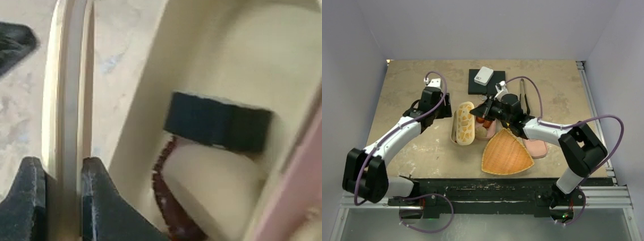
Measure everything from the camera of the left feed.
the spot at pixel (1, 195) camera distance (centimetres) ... 47.7
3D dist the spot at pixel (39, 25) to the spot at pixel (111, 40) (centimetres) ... 11.2
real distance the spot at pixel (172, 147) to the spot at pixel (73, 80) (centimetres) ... 15.9
